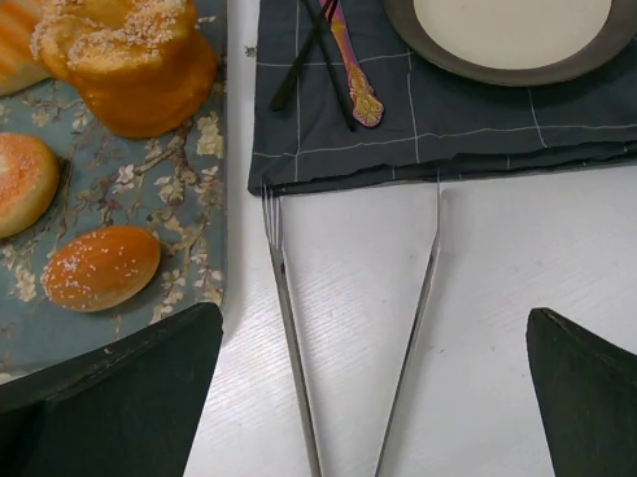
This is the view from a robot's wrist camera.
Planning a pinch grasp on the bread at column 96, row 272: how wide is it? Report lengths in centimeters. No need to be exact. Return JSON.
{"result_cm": 5}

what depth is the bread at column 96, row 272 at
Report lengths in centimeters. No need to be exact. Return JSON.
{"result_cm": 34}

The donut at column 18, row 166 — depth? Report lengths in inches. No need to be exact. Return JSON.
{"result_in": 15}

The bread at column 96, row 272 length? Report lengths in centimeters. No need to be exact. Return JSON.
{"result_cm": 8}

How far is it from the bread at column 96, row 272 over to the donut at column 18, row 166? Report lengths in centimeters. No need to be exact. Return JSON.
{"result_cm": 13}

